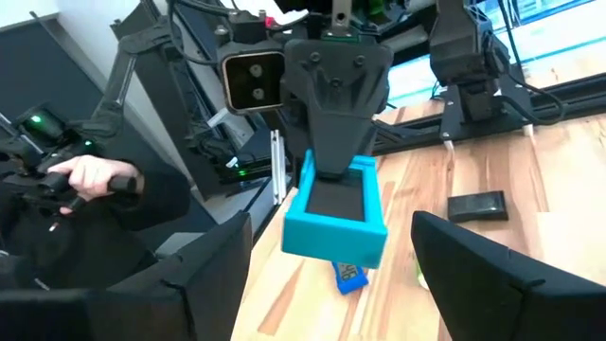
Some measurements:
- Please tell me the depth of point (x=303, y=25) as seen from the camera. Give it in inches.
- Maybe 7.0 inches.
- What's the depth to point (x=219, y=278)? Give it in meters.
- Somewhere near 0.075 meters.
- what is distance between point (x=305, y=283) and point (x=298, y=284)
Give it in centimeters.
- Best guess: 1.0 centimeters.
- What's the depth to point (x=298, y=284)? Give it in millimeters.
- The camera is 405 millimeters from point (x=298, y=284).
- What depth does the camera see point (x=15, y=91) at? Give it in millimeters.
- Depth: 1656 millimeters.
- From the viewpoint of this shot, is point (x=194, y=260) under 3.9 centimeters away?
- No.
